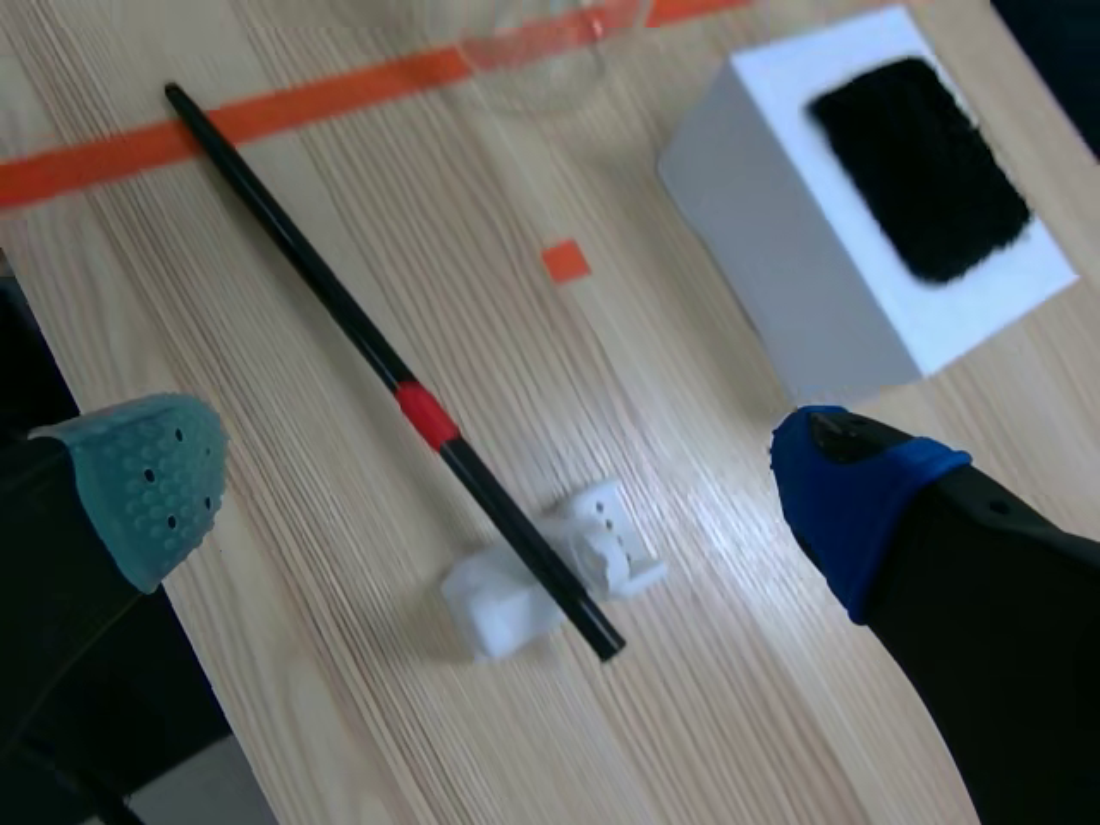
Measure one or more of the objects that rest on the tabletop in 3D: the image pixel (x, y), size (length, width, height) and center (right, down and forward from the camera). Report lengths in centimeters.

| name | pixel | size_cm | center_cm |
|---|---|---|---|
| white box | [836, 311] | [15.1, 10.6, 8.4] | [14.2, -9.2, 31.7] |

